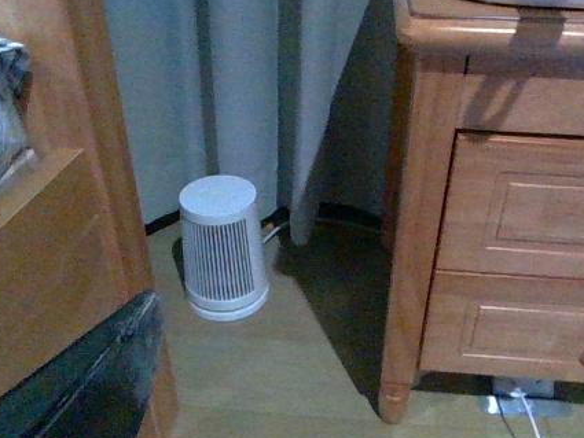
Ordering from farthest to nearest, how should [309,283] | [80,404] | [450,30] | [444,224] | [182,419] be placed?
[309,283]
[182,419]
[444,224]
[450,30]
[80,404]

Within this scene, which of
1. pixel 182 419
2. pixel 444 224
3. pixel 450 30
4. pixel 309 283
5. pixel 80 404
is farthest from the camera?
pixel 309 283

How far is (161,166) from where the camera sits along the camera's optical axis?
2.848ft

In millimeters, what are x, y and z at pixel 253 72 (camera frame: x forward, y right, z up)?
(767, -53, 206)

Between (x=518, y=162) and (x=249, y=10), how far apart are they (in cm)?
43.5

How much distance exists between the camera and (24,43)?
38.2 centimetres

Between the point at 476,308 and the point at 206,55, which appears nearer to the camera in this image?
the point at 476,308

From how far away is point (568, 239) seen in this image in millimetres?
472

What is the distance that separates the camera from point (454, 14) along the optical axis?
1.280ft

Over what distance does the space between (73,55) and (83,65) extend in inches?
0.66

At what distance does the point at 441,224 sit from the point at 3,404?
443 millimetres

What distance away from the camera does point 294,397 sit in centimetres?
71.8

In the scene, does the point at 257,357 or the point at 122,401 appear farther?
the point at 257,357

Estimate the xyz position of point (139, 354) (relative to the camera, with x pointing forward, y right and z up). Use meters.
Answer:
(0.092, -0.025, -0.022)

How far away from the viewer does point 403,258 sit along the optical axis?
515mm

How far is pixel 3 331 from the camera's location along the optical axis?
34.6 cm

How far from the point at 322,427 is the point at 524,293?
12.17 inches

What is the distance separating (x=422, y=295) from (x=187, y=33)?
20.01 inches

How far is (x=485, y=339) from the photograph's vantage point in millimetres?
556

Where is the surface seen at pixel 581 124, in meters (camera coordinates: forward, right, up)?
(0.413, 0.228, 0.075)

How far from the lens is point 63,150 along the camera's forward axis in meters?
0.421

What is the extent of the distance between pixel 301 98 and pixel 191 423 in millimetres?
450
